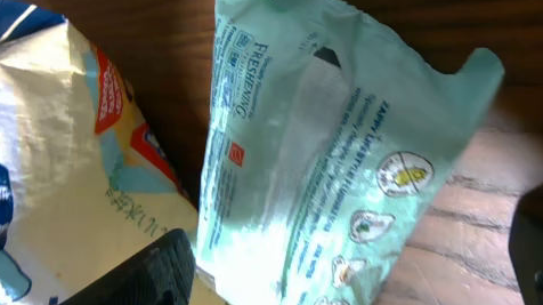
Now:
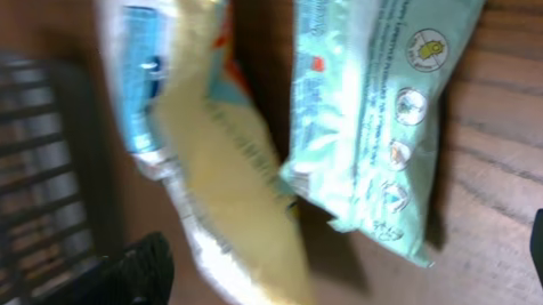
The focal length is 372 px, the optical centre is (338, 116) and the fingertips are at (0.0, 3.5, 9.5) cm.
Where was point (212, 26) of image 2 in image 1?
[86, 106]
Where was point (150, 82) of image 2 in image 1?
out of view
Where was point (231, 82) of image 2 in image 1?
[143, 165]
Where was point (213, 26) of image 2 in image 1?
[88, 105]
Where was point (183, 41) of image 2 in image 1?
[37, 136]
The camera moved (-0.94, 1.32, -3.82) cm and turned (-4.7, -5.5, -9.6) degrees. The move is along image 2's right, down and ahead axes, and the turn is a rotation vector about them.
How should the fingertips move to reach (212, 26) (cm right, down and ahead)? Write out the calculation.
Match in image 1: (86, 106)
Lens distortion: small
Without the rotation = (86, 106) rotated by (4.7, 5.5, 9.6) degrees = (140, 40)
Parallax in x = 140 - 212 = -72 px
Pixels from centre = 140 - 338 = -198 px
Depth = (focal length * move right - pixels from centre * move ahead) / parallax = (372 * (-0.94) - (-198) * (-3.82)) / (-72) = (-349.68 - 756.36) / (-72) = -1106.04 / (-72) = 15.4 cm
Right of the camera = (x - centre x) * depth / focal length = (212 - 338) * 15.4 / 372 = -5.2 cm
Down from the camera = (y - centre y) * depth / focal length = (26 - 116) * 15.4 / 372 = -3.7 cm
From the fingertips = (right, down, depth) - fingertips = (-5.2, -3.7, 15.4) - (0.0, 3.5, 9.5) = (-5.2, -7.2, 5.9) cm
Is that point where the fingertips would close? no
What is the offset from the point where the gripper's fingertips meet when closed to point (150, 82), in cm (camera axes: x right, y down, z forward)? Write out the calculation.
Match in image 1: out of view, so can't triangulate
Depth by eye ~ 14.5 cm
Right of the camera = (x - centre x) * depth / focal length = (150 - 338) * 14.5 / 372 = -7.3 cm
Down from the camera = (y - centre y) * depth / focal length = (82 - 116) * 14.5 / 372 = -1.3 cm
From the fingertips = (right, down, depth) - fingertips = (-7.3, -1.3, 14.5) - (0.0, 3.5, 9.5) = (-7.3, -4.8, 5.0) cm
Is that point where the fingertips would close? no
